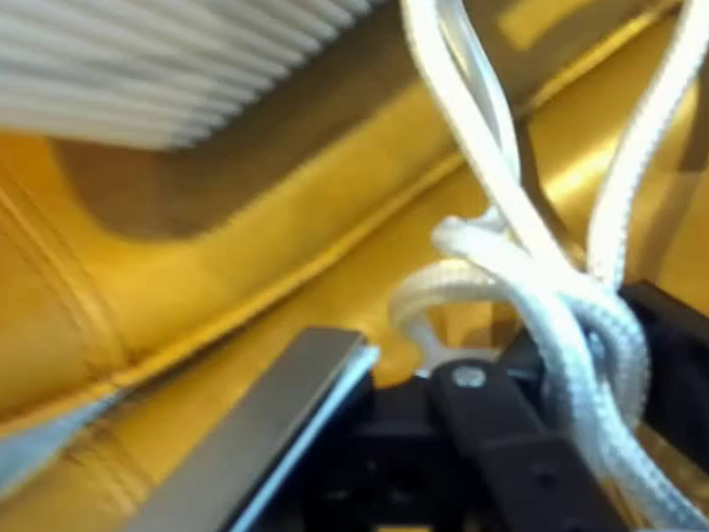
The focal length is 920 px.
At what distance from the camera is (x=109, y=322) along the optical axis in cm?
27.6

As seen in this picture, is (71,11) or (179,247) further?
(179,247)

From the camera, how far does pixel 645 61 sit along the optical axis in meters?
0.271

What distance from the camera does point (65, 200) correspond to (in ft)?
0.926

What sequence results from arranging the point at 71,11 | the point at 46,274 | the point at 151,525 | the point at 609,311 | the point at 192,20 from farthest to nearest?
1. the point at 46,274
2. the point at 192,20
3. the point at 71,11
4. the point at 609,311
5. the point at 151,525

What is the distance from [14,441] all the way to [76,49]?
125 mm

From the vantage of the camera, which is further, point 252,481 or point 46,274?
point 46,274

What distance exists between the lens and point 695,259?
0.892 ft

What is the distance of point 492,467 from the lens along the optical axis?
99 millimetres

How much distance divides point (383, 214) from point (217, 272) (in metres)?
0.055

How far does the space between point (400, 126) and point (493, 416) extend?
0.181 meters

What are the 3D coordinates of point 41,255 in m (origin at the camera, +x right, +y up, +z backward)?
(-0.088, 0.003, -0.272)

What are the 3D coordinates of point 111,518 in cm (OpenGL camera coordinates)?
(-6.8, -7.2, -27.1)

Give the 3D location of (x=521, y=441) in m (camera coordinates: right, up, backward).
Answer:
(0.019, -0.020, -0.105)

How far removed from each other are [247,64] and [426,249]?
8.1 cm

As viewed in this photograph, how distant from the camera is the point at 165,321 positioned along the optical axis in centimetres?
28.6

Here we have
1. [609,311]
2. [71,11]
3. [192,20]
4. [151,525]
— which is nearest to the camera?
[151,525]

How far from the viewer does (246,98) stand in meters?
0.281

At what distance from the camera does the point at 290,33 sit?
0.829 ft

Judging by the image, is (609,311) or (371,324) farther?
(371,324)

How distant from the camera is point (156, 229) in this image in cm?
28.8

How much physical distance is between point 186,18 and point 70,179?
0.093 meters

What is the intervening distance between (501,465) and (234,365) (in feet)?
0.681
